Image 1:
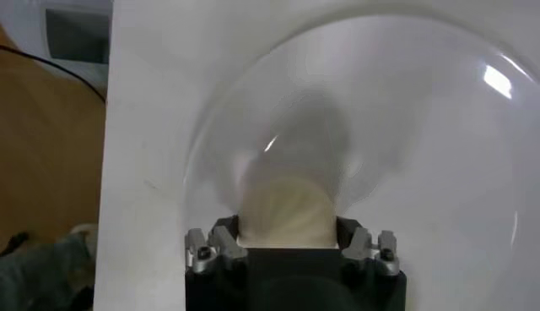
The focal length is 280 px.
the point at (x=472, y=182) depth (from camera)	23.4 cm.
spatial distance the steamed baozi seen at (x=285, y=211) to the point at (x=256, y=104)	8.6 cm.
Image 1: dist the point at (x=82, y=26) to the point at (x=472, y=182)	91.6 cm.
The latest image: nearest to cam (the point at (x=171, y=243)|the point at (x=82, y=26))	The point at (x=171, y=243).
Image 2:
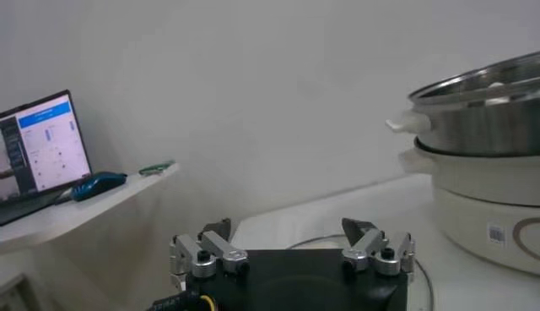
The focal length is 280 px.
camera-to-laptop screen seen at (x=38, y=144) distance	76.3 cm.
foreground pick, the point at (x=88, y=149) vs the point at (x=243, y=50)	The point at (x=243, y=50).
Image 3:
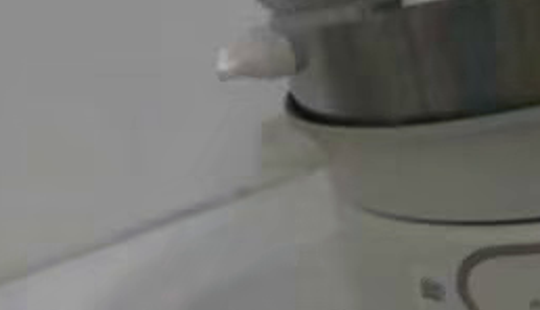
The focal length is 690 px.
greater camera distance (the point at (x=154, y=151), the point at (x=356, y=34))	The point at (x=154, y=151).
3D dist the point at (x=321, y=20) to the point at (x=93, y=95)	41.5 cm.
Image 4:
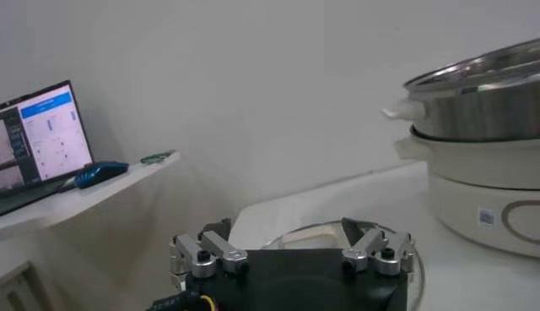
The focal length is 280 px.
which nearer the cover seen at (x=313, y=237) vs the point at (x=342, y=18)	The cover seen at (x=313, y=237).
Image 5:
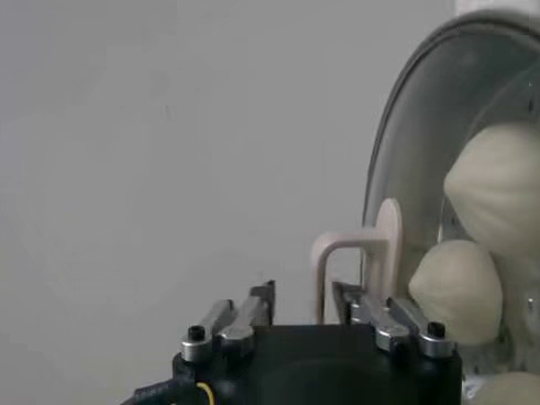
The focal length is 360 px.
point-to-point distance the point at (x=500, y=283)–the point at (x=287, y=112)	34.3 cm.
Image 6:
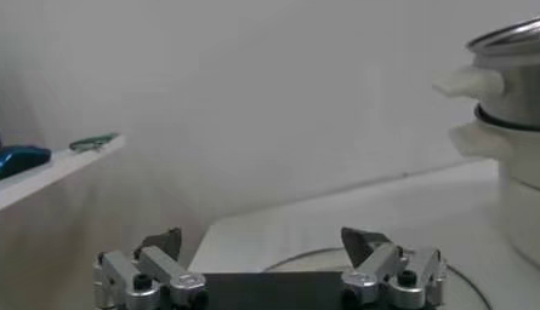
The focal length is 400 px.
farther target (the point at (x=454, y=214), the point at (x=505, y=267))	The point at (x=454, y=214).
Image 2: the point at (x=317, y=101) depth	70.1 cm.
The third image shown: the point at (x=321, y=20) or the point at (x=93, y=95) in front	The point at (x=321, y=20).
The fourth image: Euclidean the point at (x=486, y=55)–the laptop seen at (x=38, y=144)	107.8 cm.
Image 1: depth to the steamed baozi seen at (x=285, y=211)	21.9 cm.
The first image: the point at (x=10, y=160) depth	95.2 cm.
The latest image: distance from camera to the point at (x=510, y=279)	40.3 cm.
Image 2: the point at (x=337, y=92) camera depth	68.8 cm.
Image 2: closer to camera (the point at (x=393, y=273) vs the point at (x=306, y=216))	The point at (x=393, y=273).
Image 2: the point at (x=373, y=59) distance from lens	65.7 cm.
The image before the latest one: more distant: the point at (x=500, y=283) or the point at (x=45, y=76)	The point at (x=45, y=76).
